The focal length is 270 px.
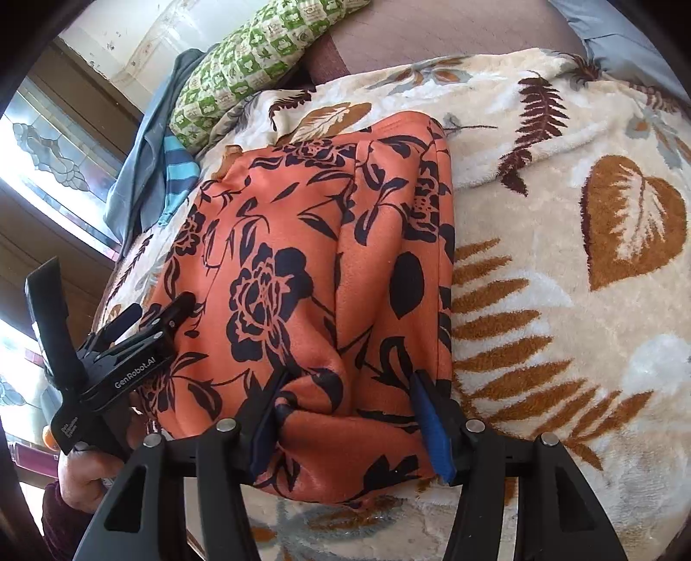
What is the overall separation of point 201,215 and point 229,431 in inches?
8.59

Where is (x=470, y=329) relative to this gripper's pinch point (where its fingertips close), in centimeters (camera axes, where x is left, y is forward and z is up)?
(-6.3, 0.1, 2.3)

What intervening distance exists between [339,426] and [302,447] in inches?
0.61

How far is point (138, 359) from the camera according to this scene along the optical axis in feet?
0.397

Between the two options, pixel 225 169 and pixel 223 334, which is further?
pixel 225 169

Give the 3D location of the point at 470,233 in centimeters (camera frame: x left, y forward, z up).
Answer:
(-7.6, 15.3, 4.5)

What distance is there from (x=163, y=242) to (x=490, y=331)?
45.8 cm

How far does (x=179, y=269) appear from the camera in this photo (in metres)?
0.192

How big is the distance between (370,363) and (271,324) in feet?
0.161

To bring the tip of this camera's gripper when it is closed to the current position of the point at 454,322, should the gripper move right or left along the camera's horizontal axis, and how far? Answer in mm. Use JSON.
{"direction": "right", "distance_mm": 55}

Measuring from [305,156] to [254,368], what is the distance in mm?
148

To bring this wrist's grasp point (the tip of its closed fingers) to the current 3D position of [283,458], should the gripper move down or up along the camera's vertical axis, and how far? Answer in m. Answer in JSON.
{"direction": "down", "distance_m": 0.027}

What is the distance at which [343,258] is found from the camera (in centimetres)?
11.9

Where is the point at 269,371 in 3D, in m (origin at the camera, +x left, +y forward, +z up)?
(0.038, 0.118, -0.032)

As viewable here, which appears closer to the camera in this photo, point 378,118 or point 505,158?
point 505,158

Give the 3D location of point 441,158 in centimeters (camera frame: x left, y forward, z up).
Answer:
(-6.0, 14.8, 9.6)

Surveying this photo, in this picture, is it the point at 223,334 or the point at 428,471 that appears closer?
the point at 428,471

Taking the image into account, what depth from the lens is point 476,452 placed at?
0.063 meters

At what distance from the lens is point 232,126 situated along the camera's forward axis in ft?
1.352

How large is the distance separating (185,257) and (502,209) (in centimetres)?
25.1

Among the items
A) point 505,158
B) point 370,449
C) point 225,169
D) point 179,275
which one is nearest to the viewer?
point 370,449

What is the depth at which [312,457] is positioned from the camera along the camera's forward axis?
8.3 cm

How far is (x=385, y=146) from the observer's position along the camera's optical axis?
141 mm

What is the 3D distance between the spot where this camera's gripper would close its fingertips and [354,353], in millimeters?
27

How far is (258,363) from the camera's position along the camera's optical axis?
0.403 ft

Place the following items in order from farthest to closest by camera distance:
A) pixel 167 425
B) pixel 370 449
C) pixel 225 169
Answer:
pixel 225 169, pixel 167 425, pixel 370 449

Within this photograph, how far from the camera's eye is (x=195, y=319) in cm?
16.4
